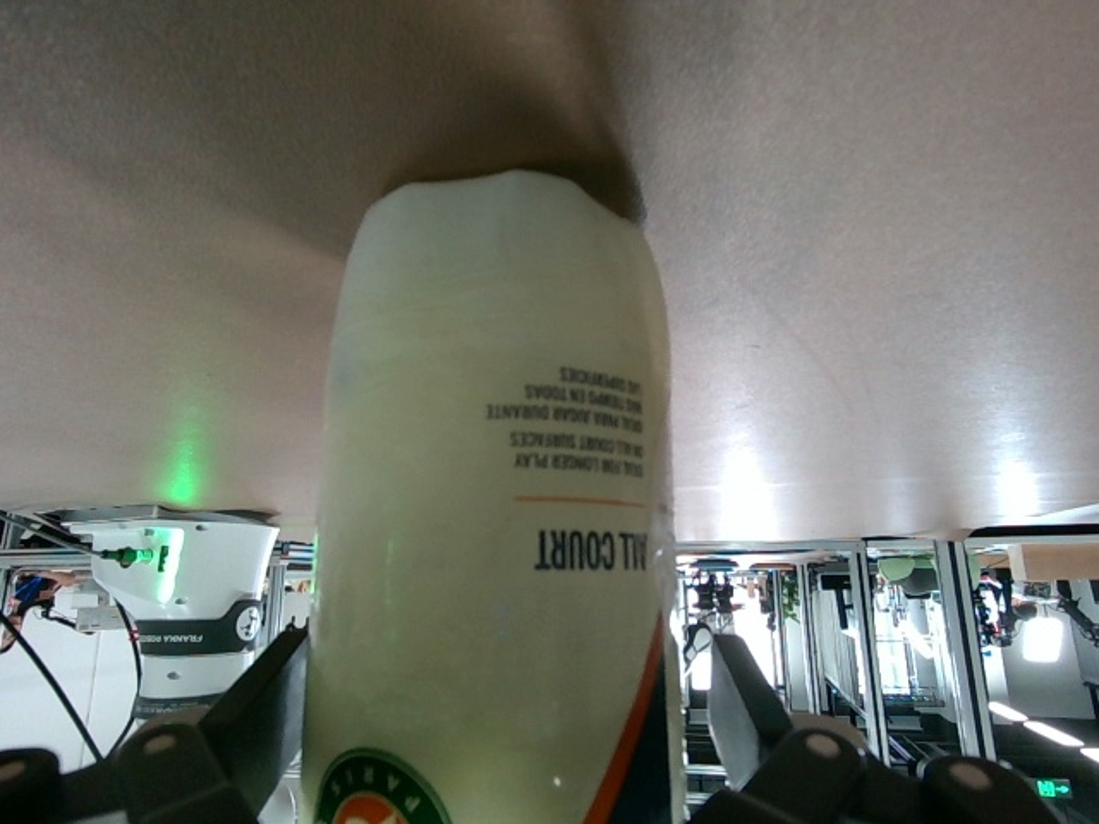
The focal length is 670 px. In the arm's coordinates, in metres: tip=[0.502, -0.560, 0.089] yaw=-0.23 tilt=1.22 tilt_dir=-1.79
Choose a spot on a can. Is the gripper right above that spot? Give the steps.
Can: pixel (498, 498)
Where the gripper would land: (508, 299)
Error right in the picture ~ 0.003 m
Error up in the picture ~ 0.067 m, after correcting for the viewing angle (in raw pixels, the point is below the landing spot)
Picture right, in the arm's axes = (cos(yaw), sin(yaw)) = (cos(-0.23), sin(-0.23)) = (0.974, -0.228)
Picture up, in the arm's axes = (-sin(yaw), cos(yaw)) = (0.228, 0.974)
Move = error right * picture right + error up * picture up = 0.003 * (0.974, -0.228) + 0.067 * (0.228, 0.974) = (0.018, 0.065) m
New position = tip + move = (0.502, -0.560) + (0.018, 0.065) = (0.520, -0.495) m
Length of the move = sqrt(0.018**2 + 0.065**2) = 0.067 m
Lined up (within 0.02 m)? 0.067 >= 0.02, so no
